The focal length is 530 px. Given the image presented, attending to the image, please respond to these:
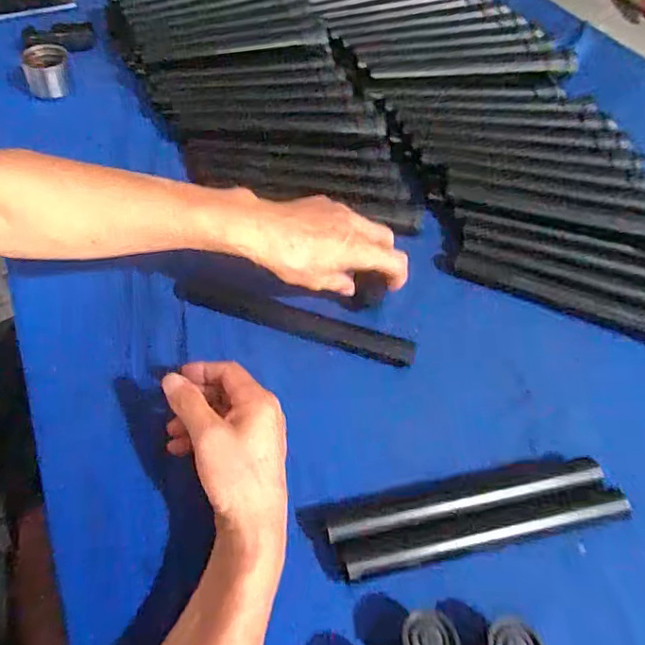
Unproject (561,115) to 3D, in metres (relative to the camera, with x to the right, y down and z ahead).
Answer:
(0.280, -0.251, 0.683)

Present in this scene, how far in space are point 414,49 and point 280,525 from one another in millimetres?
647

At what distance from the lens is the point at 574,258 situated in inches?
23.51

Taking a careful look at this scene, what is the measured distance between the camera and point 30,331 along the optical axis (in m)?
0.502

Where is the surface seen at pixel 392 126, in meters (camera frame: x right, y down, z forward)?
(0.084, -0.249, 0.681)

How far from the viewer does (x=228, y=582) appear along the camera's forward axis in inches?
13.47

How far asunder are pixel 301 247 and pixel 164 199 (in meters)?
0.118

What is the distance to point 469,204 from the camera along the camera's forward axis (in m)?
0.620

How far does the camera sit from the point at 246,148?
640 millimetres

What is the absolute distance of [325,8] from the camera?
0.746 meters

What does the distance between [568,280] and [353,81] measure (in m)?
0.352

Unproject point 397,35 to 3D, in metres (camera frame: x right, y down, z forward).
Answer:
(0.102, -0.408, 0.756)

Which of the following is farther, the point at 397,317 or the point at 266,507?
the point at 397,317

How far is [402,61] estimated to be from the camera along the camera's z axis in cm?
72.0

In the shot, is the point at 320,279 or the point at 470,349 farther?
the point at 470,349

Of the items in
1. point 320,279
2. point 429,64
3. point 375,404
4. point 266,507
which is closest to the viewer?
point 266,507

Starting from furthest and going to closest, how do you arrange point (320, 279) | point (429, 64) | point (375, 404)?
point (429, 64) > point (375, 404) > point (320, 279)

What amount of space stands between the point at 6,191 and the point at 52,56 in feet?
1.313

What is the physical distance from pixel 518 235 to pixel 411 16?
0.399 m

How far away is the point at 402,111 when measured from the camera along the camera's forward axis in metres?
0.689

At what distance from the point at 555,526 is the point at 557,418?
11.5 centimetres

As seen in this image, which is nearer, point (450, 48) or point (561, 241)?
point (561, 241)

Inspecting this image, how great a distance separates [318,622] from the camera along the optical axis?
15.25 inches
